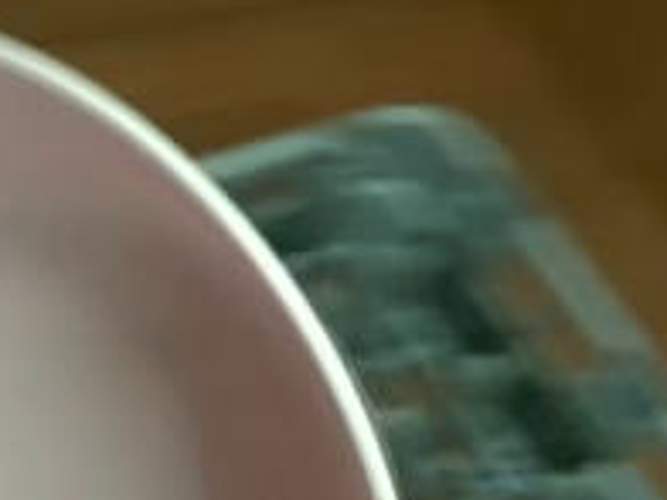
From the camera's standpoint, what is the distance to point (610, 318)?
0.486 m

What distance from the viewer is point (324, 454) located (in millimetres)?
114

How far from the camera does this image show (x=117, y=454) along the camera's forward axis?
12.9cm

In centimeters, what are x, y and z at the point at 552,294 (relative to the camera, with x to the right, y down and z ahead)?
(9.6, 1.9, 47.7)

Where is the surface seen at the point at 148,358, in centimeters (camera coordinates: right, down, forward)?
(-2.0, 1.2, 12.6)

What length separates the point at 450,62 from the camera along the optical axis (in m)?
0.586

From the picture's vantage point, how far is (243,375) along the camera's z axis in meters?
0.120

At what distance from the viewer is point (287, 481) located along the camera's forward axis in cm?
11.8

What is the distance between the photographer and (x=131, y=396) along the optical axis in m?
0.128

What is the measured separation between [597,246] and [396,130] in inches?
5.68

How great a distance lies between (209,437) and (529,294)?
0.364 meters

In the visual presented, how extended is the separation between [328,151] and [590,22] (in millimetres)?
215

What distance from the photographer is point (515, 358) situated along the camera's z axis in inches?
18.16

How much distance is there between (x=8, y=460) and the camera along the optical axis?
0.432 feet

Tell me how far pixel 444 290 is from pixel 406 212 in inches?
1.48

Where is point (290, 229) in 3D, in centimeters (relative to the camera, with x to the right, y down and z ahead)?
(-1.6, -0.8, 44.0)
